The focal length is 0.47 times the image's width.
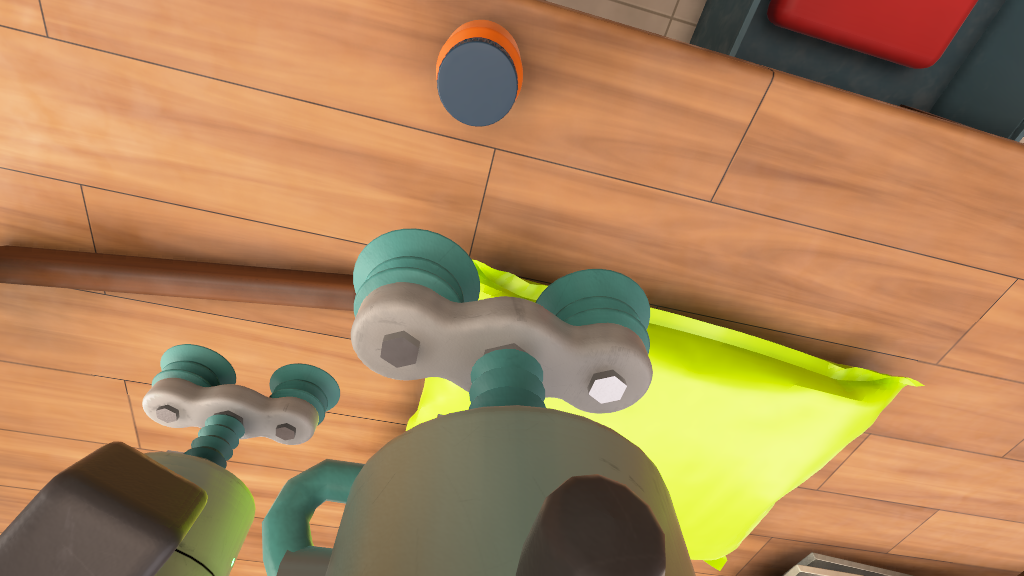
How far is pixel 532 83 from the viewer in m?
0.40

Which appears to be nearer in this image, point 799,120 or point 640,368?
point 640,368

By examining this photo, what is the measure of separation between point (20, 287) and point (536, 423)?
652mm

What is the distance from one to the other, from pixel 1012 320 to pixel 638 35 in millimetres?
524

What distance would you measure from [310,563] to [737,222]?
1.569 ft

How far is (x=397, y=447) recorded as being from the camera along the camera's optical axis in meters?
0.07

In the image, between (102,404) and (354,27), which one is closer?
(354,27)

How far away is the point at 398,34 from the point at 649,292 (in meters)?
0.33

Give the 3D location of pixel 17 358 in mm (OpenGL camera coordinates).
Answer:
(-541, -77, -542)

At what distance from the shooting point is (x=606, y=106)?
408 mm

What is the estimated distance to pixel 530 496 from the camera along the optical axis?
56 millimetres

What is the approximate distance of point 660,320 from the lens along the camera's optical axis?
18.88 inches

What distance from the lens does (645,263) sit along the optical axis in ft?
1.61

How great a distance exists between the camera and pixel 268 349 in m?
0.54

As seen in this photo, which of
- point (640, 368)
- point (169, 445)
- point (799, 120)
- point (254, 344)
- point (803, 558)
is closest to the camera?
point (640, 368)

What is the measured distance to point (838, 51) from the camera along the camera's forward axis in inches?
42.14

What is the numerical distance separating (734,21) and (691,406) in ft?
2.45

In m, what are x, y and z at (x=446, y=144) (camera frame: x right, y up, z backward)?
(-0.056, 0.122, -0.423)

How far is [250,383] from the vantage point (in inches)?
22.36

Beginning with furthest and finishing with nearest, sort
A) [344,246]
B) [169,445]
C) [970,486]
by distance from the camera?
[970,486], [169,445], [344,246]

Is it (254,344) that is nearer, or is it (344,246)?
(344,246)

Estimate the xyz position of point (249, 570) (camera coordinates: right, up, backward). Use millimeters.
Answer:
(-416, -447, -784)

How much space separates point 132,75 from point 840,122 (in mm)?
577
